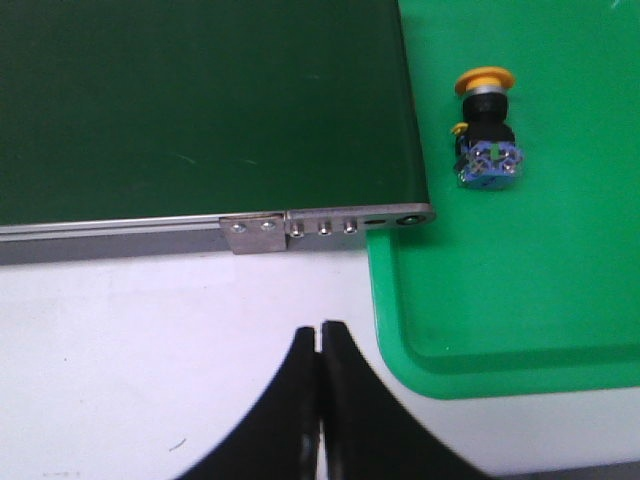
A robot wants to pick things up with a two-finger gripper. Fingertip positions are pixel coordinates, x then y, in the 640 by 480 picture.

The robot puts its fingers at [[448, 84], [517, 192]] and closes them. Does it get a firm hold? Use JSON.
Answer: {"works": true}

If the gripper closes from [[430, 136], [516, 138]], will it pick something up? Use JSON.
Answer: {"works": true}

